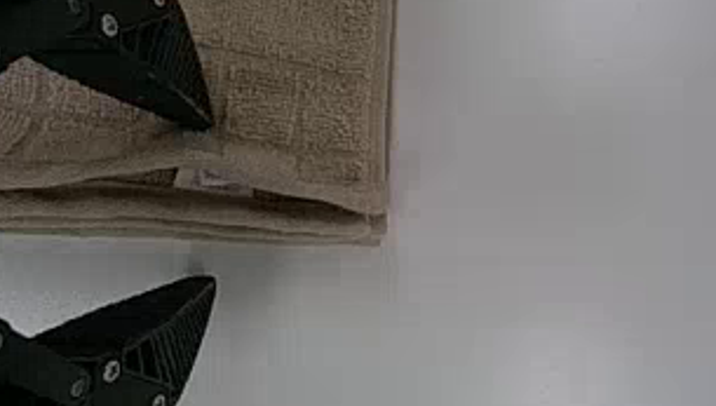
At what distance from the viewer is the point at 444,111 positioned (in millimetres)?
228

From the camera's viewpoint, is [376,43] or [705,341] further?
[705,341]

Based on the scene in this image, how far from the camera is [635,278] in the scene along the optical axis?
0.794 feet

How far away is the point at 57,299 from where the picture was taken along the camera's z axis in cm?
19.3

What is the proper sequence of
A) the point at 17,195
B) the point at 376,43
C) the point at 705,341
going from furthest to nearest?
the point at 705,341 > the point at 376,43 > the point at 17,195

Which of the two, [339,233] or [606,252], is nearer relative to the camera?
[339,233]

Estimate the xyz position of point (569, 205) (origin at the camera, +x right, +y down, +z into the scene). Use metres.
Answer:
(0.102, 0.001, 0.237)

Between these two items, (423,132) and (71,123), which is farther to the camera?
(423,132)

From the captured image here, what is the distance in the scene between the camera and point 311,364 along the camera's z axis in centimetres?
21.1

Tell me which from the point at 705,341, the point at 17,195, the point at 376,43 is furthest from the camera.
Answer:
the point at 705,341

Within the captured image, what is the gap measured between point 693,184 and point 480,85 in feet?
0.42

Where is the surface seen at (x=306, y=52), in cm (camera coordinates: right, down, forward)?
(-2.1, -6.1, 20.9)

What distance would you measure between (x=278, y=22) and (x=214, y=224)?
0.09 metres

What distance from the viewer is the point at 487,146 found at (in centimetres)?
23.1

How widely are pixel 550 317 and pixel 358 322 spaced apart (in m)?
0.09

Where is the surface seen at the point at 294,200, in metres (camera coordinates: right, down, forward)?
(-0.025, -0.001, 0.209)

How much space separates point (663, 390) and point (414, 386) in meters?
0.13

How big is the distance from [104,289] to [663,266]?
0.25m

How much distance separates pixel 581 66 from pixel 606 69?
0.01 metres

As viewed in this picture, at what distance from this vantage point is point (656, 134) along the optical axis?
0.25 meters

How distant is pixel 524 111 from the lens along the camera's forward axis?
0.773 feet

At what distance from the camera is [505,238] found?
230 millimetres

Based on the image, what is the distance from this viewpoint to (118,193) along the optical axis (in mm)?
191
